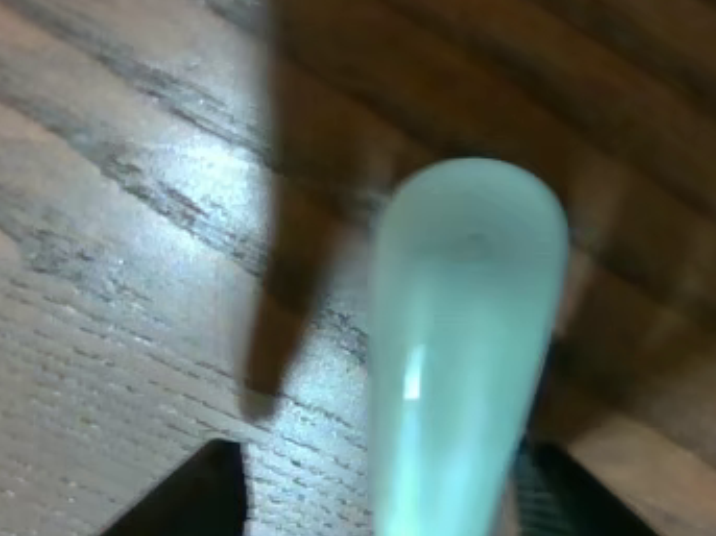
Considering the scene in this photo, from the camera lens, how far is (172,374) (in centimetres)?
10.0

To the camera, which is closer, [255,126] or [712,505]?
[255,126]

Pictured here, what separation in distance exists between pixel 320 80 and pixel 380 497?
2.47 inches

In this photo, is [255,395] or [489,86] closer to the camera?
[489,86]

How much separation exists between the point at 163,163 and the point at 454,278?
0.037 meters

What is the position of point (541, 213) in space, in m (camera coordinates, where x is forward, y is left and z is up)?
(0.078, -0.021, 0.006)

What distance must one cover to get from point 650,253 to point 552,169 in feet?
0.056

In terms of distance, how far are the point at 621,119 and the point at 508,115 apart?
1.3 centimetres

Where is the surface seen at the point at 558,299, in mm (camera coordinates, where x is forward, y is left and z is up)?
(87, -26, -4)

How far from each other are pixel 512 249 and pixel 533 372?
2.0 centimetres

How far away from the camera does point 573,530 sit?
70 mm

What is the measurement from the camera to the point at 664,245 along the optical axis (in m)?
0.082

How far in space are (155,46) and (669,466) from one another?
91 millimetres

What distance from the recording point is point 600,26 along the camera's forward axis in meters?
0.069

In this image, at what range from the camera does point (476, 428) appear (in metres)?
0.089

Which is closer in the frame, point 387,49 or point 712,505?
point 387,49

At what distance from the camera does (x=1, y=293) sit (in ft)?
0.311

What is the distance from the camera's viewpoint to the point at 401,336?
0.086 m

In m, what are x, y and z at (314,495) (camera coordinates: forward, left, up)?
(0.111, 0.007, -0.036)

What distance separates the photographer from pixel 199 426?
10.4 centimetres

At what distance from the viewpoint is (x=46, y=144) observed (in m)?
0.082
